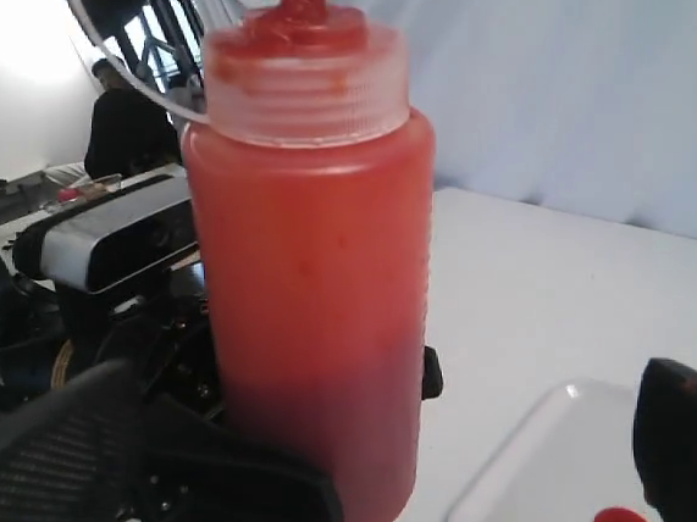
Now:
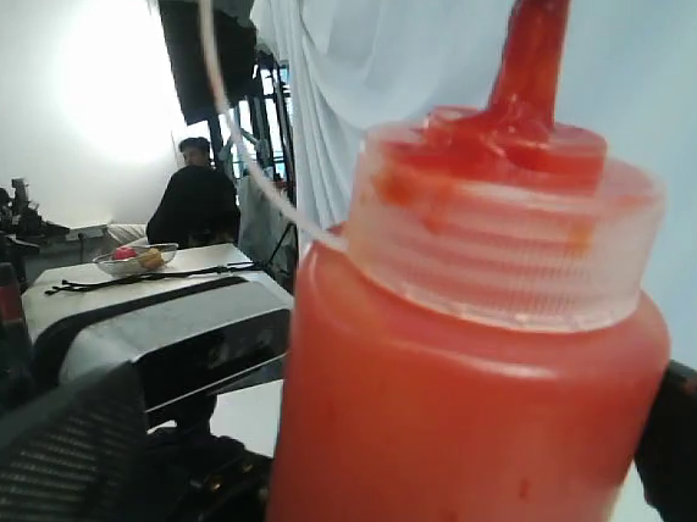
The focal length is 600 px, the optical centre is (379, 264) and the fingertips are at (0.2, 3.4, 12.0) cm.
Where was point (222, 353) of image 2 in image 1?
[164, 233]
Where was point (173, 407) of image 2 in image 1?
[138, 281]
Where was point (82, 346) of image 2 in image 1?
[51, 242]
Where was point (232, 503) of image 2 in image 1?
[198, 335]
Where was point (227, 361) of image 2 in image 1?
[170, 239]
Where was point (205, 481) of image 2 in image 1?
[172, 323]
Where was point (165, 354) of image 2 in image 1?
[116, 238]
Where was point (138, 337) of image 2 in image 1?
[92, 228]
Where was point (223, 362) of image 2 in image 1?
[167, 241]
